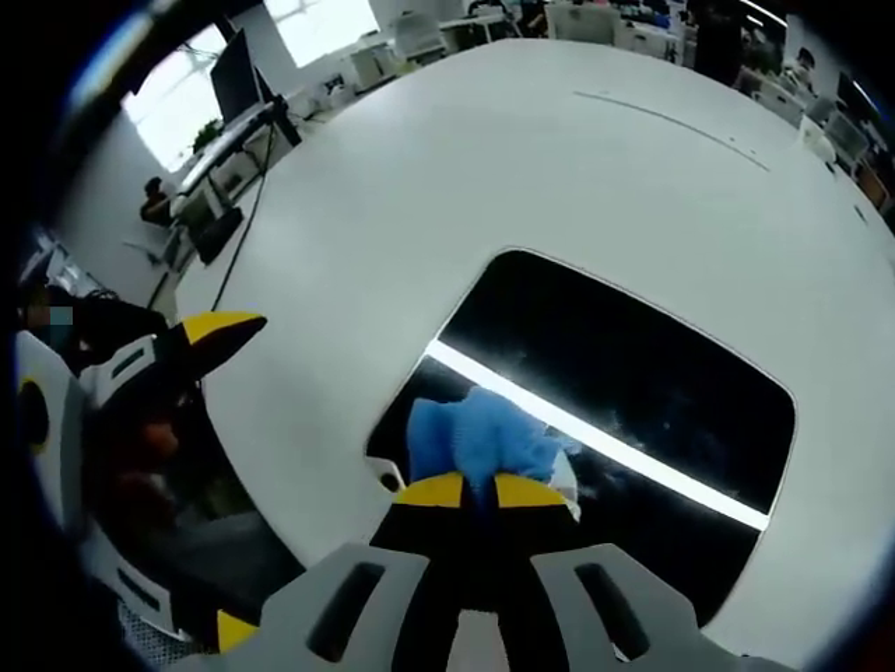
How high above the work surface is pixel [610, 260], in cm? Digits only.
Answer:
0.0
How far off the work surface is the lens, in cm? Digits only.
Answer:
15.1
